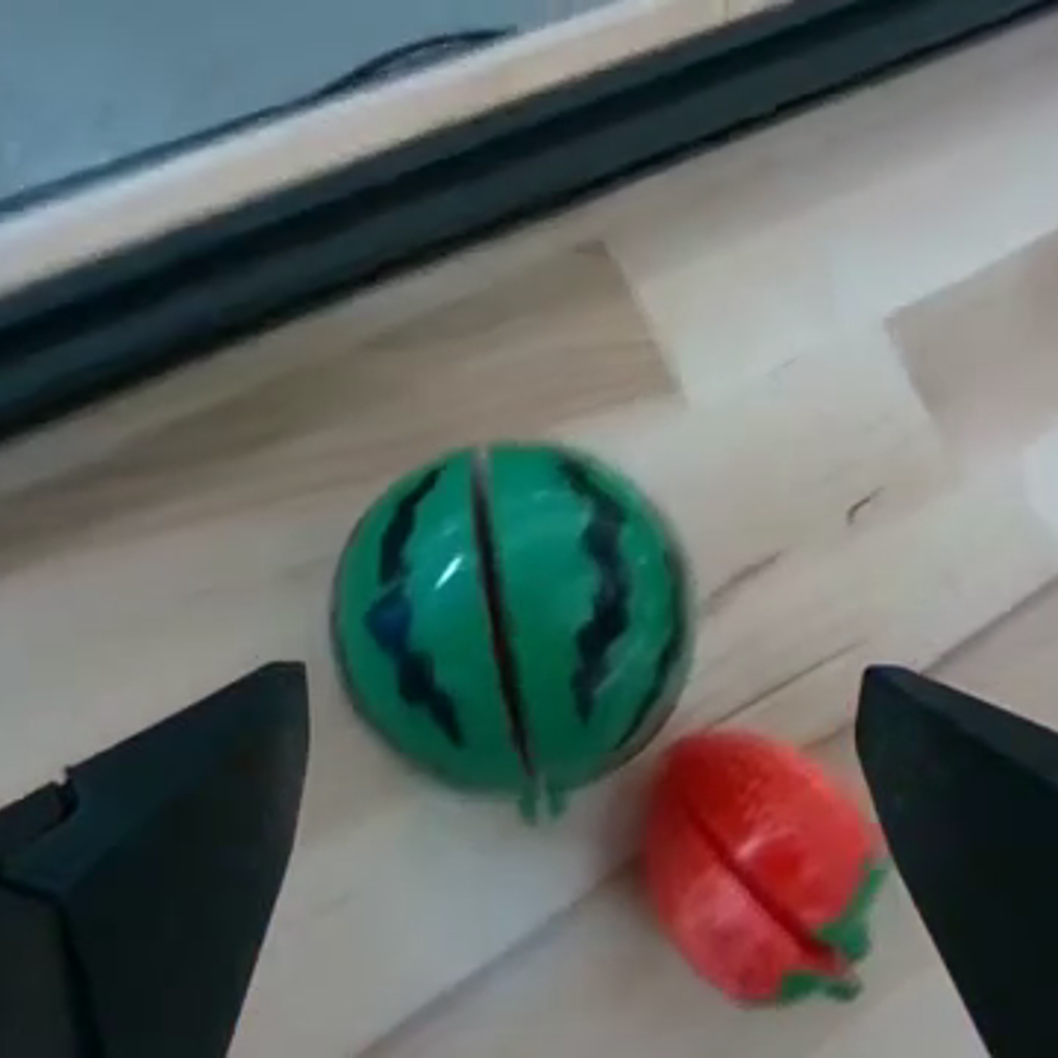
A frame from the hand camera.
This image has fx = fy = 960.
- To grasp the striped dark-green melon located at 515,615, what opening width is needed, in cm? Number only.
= 5.9
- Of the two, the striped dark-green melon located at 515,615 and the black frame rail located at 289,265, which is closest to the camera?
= striped dark-green melon
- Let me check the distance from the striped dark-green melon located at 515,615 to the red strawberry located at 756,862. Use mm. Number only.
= 66
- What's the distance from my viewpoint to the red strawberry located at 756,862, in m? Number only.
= 0.165
